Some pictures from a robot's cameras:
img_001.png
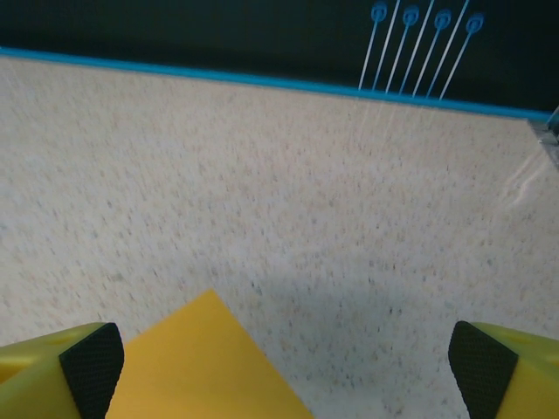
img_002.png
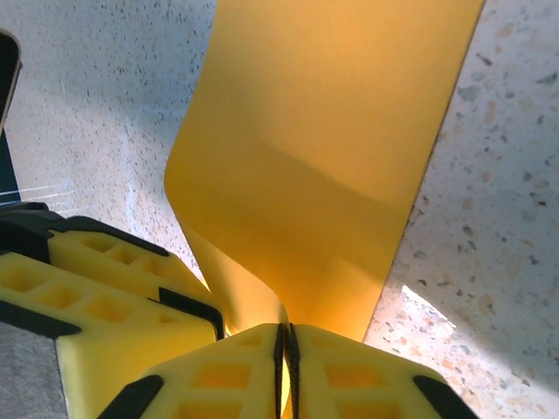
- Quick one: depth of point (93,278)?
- 4.3 inches
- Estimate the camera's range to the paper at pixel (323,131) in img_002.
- 4.3 inches
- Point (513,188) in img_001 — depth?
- 13.3 inches
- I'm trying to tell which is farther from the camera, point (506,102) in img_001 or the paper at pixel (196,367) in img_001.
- point (506,102) in img_001
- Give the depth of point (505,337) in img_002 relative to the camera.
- 3.3 inches
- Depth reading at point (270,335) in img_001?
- 8.8 inches
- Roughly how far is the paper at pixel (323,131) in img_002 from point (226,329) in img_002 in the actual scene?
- 2.8 inches
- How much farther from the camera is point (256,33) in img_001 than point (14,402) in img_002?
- 13.8 inches
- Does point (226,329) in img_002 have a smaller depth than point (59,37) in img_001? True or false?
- true
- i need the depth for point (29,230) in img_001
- 10.4 inches
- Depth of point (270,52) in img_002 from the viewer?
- 4.6 inches
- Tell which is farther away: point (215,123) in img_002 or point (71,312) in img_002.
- point (215,123) in img_002
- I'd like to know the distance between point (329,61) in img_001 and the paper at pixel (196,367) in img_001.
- 15.4 inches
